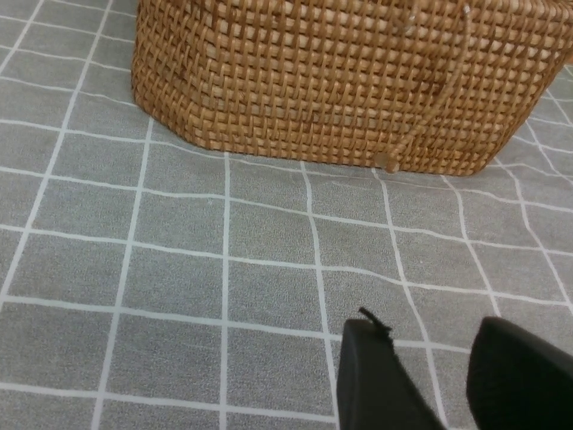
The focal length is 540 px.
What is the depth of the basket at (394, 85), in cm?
32.3
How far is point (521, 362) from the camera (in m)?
0.099
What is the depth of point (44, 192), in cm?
28.4
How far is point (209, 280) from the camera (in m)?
0.263
